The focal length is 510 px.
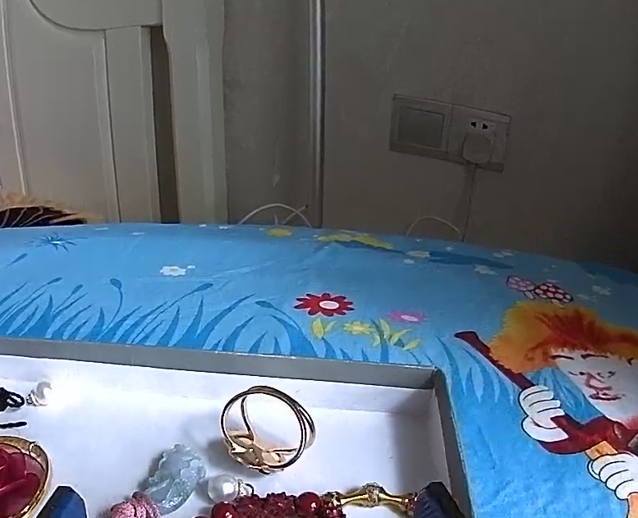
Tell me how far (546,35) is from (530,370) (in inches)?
21.81

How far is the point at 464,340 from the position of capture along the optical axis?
13.23 inches

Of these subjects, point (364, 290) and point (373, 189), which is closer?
point (364, 290)

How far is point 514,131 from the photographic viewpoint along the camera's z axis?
0.706m

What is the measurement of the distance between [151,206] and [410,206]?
0.441 m

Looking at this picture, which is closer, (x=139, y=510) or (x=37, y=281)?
(x=139, y=510)

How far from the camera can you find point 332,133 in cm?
78.0

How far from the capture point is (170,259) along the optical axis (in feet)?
1.360

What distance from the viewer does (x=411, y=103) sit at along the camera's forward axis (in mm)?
731

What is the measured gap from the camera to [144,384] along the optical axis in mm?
254

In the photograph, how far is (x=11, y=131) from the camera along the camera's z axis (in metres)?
0.867

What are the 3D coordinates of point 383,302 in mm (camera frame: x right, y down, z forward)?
(48, 31, 374)

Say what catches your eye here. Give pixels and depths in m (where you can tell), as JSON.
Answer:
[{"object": "gold ring", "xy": [269, 434]}, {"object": "pale jade pendant", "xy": [179, 475], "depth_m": 0.197}, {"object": "pearl", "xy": [222, 485], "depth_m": 0.200}]

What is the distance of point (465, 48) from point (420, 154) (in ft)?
0.593

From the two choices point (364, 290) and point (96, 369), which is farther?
point (364, 290)

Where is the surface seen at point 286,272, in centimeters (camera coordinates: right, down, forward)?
(-2.6, 1.0, 40.8)

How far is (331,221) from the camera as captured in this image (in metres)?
0.835

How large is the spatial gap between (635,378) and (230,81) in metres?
0.702
